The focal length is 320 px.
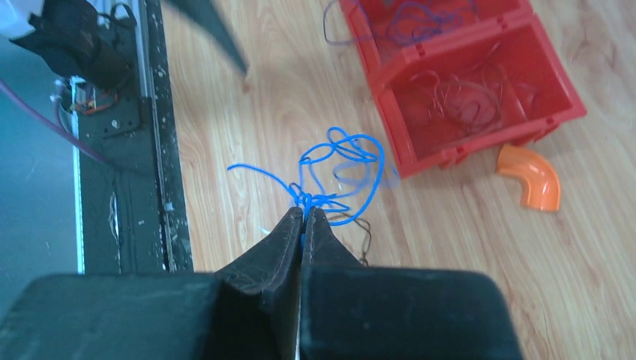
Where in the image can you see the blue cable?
(309, 199)

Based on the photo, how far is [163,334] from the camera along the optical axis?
0.100 ft

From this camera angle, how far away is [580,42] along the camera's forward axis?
1.302 feet

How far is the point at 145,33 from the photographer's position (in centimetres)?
52.2

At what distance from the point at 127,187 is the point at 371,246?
0.351m

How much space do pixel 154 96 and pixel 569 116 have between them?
0.536 m

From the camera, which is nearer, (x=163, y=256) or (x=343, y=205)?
(x=343, y=205)

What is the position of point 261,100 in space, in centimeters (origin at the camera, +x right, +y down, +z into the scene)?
(-7.6, -11.1, 45.6)

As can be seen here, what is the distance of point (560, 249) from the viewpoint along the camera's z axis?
1.160 ft

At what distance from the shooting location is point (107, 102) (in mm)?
485

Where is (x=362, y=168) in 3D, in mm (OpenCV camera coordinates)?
(61, -13, 411)

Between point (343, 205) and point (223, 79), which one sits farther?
point (223, 79)

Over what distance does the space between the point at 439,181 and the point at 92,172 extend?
48.6 centimetres

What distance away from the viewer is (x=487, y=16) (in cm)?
40.0

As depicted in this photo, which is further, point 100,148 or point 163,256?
point 100,148

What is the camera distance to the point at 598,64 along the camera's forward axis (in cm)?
38.8

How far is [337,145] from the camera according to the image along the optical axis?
422 mm

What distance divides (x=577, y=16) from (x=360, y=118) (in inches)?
11.86
